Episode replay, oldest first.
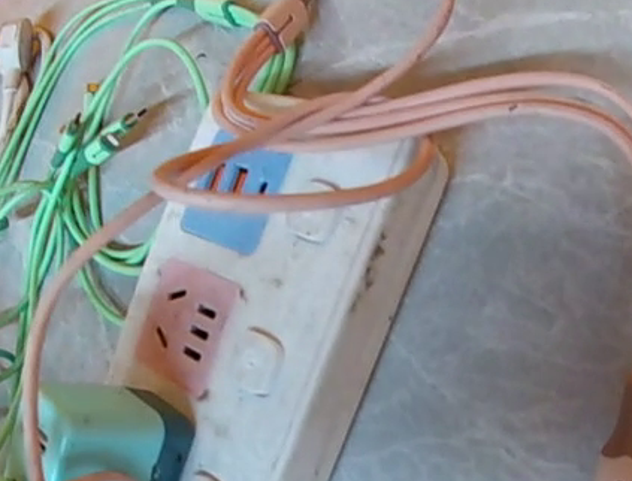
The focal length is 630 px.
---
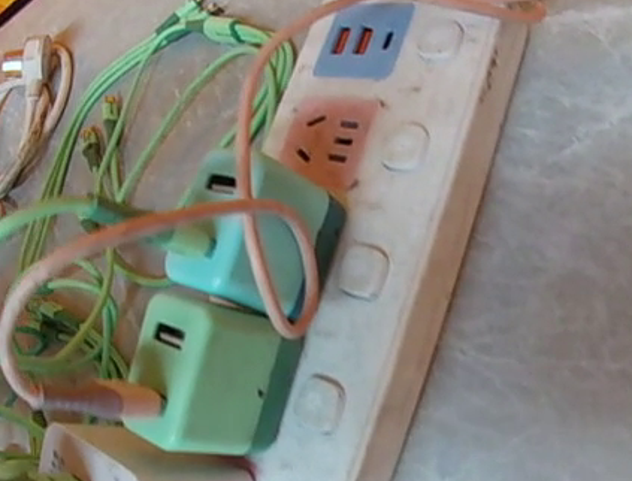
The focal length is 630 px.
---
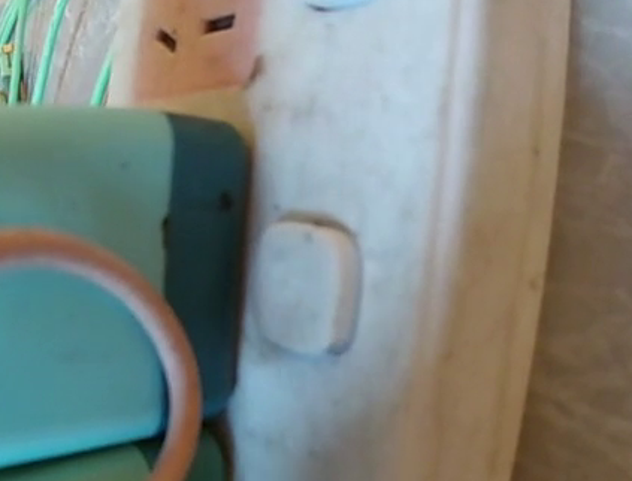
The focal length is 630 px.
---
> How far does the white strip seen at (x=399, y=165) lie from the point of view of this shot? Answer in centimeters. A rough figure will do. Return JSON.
{"result_cm": 7}
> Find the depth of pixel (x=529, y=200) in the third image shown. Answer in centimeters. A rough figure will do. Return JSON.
{"result_cm": 7}
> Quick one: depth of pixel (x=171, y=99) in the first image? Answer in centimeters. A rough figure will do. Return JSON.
{"result_cm": 26}
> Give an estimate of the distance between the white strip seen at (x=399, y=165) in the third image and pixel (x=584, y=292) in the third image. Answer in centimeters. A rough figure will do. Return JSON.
{"result_cm": 3}
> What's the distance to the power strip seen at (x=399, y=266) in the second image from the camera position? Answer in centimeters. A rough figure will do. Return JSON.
{"result_cm": 19}
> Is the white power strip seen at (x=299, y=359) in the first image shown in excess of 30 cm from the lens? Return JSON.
{"result": false}
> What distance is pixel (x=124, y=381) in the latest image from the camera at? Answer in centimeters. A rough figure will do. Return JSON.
{"result_cm": 7}
